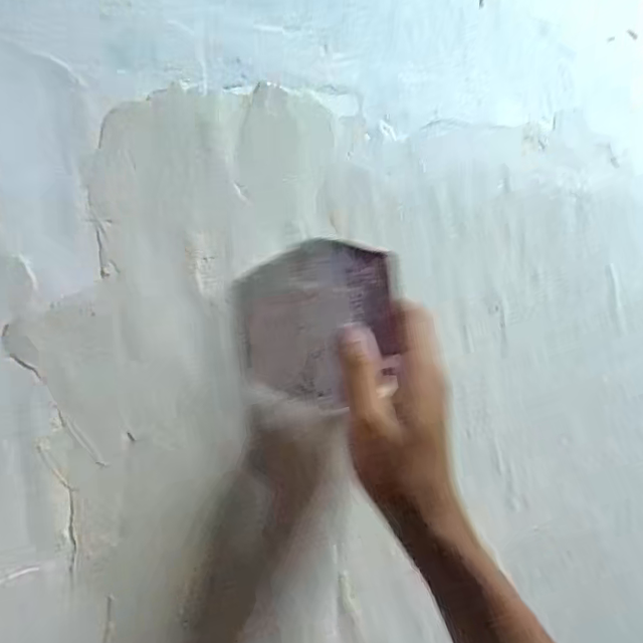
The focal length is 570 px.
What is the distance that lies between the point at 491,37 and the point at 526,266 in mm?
196

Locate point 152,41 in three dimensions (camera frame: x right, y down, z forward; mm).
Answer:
(-95, -156, 317)

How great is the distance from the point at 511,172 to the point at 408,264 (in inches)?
5.67

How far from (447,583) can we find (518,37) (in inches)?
17.74

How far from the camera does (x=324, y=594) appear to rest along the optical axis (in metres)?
0.38

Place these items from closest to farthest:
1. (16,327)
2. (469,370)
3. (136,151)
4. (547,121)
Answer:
(16,327), (136,151), (469,370), (547,121)

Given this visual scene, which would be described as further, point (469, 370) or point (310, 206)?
point (469, 370)

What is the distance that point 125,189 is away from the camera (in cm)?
30.9

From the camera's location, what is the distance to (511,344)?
482 mm

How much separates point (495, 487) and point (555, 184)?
275 millimetres

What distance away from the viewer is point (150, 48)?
0.32 meters

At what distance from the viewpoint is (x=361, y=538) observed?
38.9 centimetres

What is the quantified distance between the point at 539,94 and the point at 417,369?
33.1 cm

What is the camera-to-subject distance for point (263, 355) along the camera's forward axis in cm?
34.2

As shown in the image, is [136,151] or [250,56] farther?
[250,56]

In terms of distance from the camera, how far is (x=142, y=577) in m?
0.31

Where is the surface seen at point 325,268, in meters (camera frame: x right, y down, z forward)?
(0.002, -0.032, 0.341)

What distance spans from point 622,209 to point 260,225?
16.09 inches

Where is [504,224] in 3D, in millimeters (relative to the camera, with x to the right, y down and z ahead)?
(157, -83, 484)

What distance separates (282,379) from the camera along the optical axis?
0.34 meters

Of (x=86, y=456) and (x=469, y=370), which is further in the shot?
(x=469, y=370)

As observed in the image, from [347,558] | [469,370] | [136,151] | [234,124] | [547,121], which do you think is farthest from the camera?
[547,121]

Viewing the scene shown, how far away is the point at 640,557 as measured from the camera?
0.59 m
